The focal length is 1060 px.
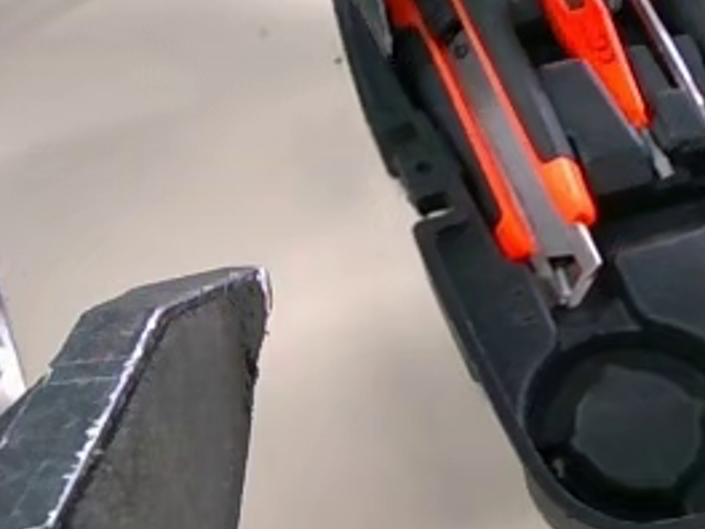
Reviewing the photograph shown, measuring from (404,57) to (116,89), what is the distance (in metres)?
0.097

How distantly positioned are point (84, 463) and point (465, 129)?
0.252 meters

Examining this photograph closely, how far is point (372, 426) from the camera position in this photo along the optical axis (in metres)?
0.278

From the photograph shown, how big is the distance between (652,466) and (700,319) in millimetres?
43

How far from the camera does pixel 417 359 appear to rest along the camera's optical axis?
0.289 m

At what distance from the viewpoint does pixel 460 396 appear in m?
0.281

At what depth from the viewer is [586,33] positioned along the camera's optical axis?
32.3 cm

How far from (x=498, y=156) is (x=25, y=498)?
24.7 cm

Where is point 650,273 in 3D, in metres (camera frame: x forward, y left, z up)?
(0.273, -0.080, -0.002)

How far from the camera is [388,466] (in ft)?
0.891

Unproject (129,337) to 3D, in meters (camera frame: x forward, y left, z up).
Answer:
(0.077, 0.015, -0.005)

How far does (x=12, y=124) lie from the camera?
35.6 centimetres

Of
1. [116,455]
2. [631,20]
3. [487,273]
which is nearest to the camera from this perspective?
[116,455]

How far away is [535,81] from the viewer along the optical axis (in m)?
0.313

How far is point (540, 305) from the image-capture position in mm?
271

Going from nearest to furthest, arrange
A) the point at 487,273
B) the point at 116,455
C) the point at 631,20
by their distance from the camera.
the point at 116,455 → the point at 487,273 → the point at 631,20

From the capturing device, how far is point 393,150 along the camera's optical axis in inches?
12.25

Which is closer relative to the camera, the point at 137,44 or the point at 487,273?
the point at 487,273

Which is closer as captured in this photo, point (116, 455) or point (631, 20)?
point (116, 455)

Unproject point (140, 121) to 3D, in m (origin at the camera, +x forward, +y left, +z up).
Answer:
(0.350, 0.066, 0.046)

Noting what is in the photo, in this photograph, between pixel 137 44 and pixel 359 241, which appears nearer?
pixel 359 241

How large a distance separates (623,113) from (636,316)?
71 mm

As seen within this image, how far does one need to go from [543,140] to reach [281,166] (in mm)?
84
